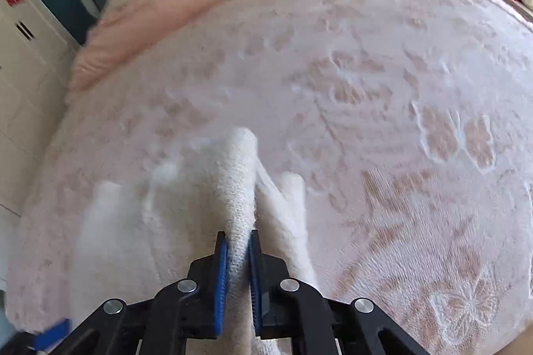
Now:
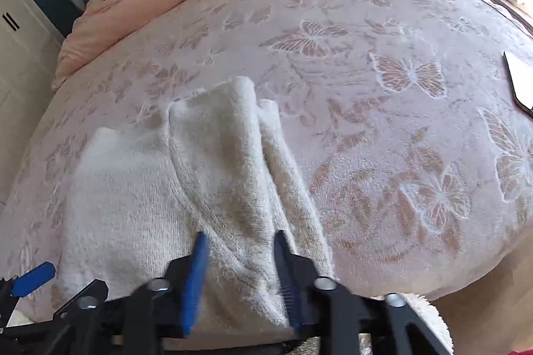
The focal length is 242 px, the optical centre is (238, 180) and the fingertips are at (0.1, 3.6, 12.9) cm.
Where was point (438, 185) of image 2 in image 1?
[469, 293]
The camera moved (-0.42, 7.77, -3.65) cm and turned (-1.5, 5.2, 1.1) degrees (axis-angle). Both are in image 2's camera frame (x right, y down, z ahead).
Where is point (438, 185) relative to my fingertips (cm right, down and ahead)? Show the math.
Same point in image 1: (469, 293)
Lens distortion: too large to triangulate
Depth by eye ≈ 16.0 cm
Right of the camera ≈ 17.7 cm
Down from the camera ≈ 0.5 cm
From the fingertips = (right, down, depth) - fingertips = (17.7, 0.5, 16.0) - (0.1, 3.6, 12.9) = (17.6, -3.1, 3.1) cm
If I closed now, would that point be between the fingertips? no
